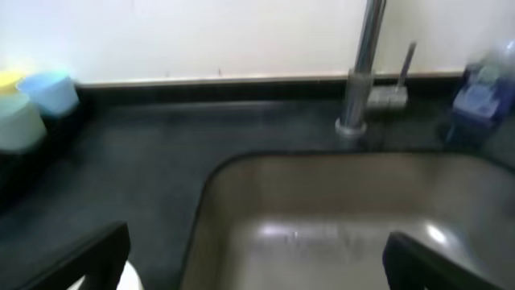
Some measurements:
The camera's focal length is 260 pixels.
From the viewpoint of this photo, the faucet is 425 mm away.
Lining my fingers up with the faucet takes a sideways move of 147 mm right.
